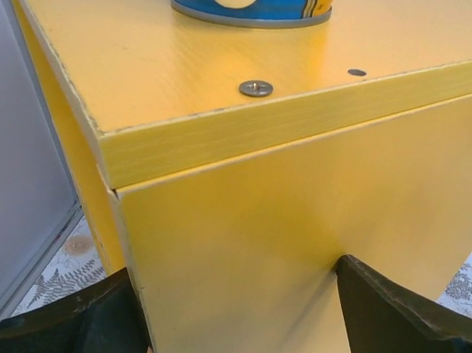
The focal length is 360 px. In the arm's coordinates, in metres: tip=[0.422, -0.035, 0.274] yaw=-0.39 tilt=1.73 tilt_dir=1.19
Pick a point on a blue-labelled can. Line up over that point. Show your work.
Blue-labelled can: pixel (263, 12)
Spot straight below the gripper: (246, 263)
Error right in the picture ≈ -0.001 m
Error up in the picture ≈ 0.032 m
Picture right, in the arm's axes = (cos(yaw), sin(yaw)) = (cos(-0.39), sin(-0.39)) = (0.925, -0.380)
Picture up, in the arm's axes = (-sin(yaw), cos(yaw)) = (0.380, 0.925)
Move = error right · picture right + error up · picture up = -0.001 · (0.925, -0.380) + 0.032 · (0.380, 0.925) = (0.011, 0.030) m
Target = tip + move = (0.422, -0.035) + (0.011, 0.030) = (0.433, -0.005) m
Length of the move = √(0.011² + 0.030²) = 0.032 m
Already lined up (within 0.02 m)? 0.032 ≥ 0.02, so no
